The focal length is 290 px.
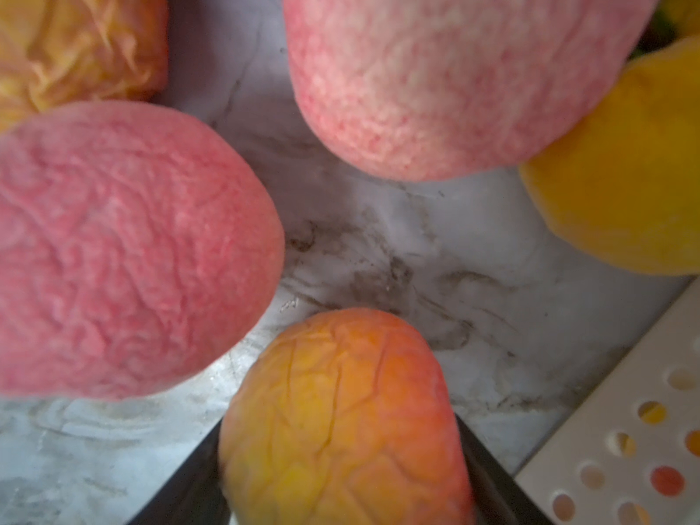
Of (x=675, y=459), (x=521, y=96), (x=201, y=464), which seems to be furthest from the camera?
(x=675, y=459)

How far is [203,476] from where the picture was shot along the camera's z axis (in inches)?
2.71

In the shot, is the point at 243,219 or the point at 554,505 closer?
the point at 243,219

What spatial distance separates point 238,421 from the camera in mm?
71

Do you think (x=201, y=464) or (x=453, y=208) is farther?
(x=453, y=208)

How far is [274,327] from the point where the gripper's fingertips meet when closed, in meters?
0.043

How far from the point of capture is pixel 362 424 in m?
0.063

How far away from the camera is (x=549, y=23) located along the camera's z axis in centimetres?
4.2

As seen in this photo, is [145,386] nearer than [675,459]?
Yes

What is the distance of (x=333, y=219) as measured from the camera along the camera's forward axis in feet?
0.365

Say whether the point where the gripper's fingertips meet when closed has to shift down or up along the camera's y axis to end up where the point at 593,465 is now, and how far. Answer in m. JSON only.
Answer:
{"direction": "down", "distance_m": 0.019}

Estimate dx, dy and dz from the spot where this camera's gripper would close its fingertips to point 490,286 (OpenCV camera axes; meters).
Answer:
(0.059, -0.041, 0.025)

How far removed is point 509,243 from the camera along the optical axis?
11.8cm

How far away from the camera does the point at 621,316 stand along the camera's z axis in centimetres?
12.7

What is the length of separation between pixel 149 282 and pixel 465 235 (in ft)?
0.342

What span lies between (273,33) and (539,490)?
189 millimetres

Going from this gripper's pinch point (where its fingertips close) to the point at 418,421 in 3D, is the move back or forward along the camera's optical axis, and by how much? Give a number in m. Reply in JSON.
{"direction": "back", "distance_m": 0.030}

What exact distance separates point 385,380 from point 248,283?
0.037 m

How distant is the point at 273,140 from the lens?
0.344ft

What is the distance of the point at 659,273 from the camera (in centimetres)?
7.6

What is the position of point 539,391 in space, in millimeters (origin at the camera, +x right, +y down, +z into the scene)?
(81, 52, 130)

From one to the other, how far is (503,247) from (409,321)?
0.046 meters

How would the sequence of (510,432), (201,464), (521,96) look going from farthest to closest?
1. (510,432)
2. (201,464)
3. (521,96)

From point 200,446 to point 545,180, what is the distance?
114mm

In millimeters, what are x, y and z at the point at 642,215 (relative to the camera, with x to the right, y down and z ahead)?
(64, -10, 67)

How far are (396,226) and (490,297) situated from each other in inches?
1.87

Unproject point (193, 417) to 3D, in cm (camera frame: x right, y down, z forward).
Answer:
(-6.5, 6.0, 12.0)
